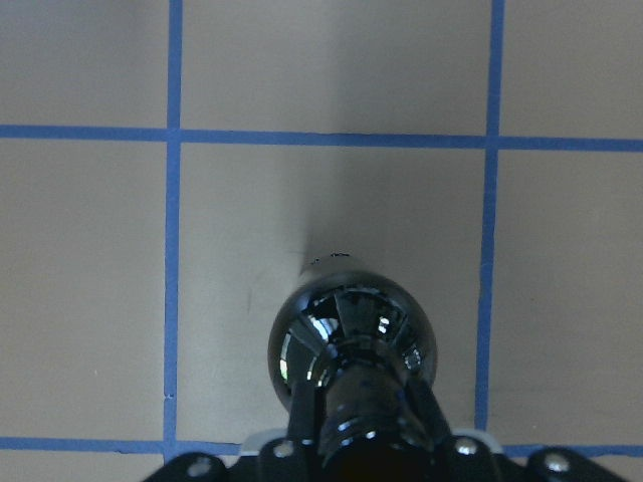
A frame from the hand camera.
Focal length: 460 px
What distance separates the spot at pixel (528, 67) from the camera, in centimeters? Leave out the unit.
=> 35.1
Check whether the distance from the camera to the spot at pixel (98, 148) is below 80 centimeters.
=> yes
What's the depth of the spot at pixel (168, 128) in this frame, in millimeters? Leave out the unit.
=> 349
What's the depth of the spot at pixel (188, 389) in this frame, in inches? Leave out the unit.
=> 14.1
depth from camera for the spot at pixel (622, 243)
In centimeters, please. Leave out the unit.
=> 35.9
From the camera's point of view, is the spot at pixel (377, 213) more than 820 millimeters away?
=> no
